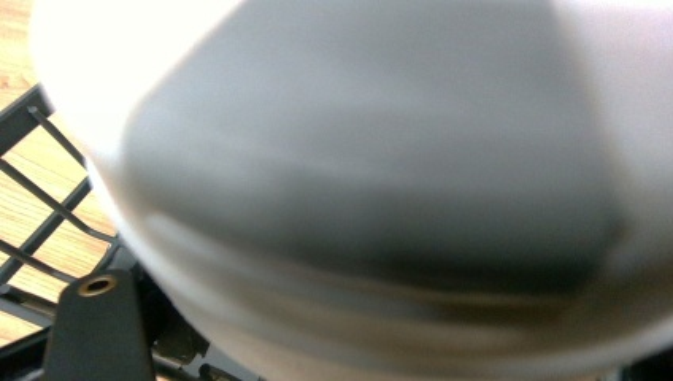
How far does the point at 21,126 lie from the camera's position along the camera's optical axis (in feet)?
0.359

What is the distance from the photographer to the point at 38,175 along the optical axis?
227mm

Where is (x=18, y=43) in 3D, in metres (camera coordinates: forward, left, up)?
(0.318, 0.294, 0.136)

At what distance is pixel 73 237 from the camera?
194mm

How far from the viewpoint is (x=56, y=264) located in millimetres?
185

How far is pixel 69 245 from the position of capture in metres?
0.191

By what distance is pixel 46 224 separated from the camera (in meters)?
0.129

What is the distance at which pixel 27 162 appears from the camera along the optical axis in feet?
0.765

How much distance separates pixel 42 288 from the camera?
17.7 cm

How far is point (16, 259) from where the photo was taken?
0.407ft
